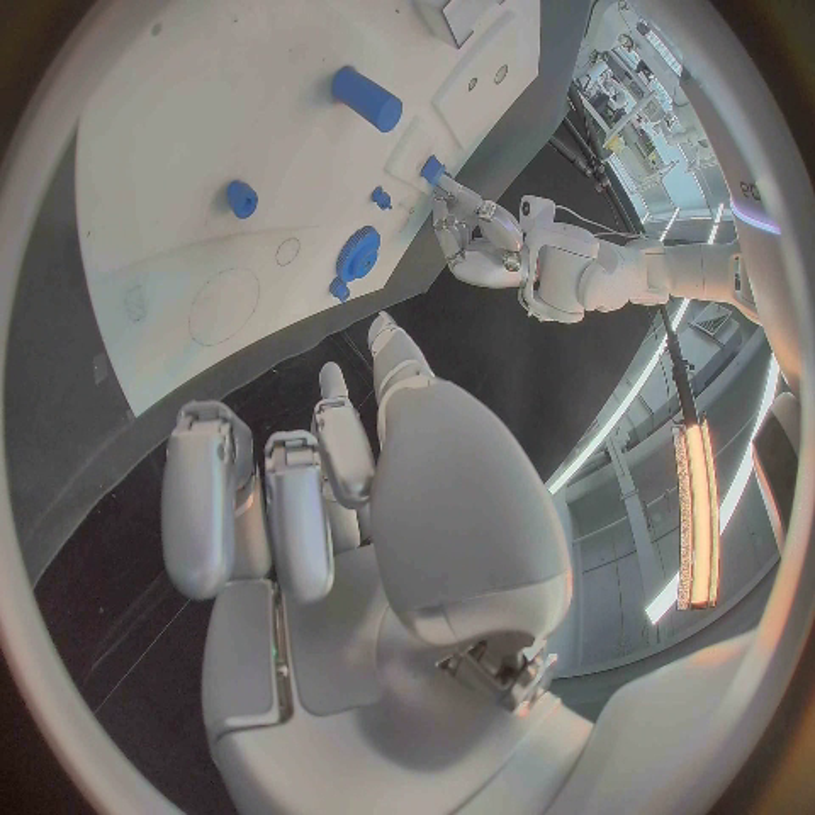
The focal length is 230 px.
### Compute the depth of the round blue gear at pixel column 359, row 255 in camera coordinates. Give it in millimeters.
231 millimeters.

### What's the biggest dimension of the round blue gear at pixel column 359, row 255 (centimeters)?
5.8 centimeters.

